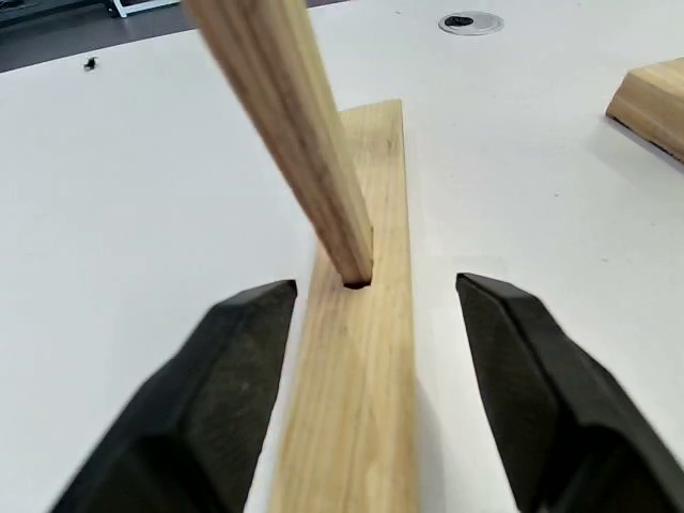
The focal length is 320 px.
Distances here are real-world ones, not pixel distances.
From the spot at pixel column 292, row 469 to the spot at pixel column 368, row 477 it is 21 mm.
From the spot at pixel column 284, row 447 to the spot at pixel column 321, row 133 it is 86 mm.
The spot at pixel column 329, row 394 and the spot at pixel column 389, row 356 sit about 22 mm from each other.
In camera coordinates, the spot at pixel column 355, row 385 has a depth of 99 mm.
From the lens, the spot at pixel column 292, row 469 is about 87 mm away.
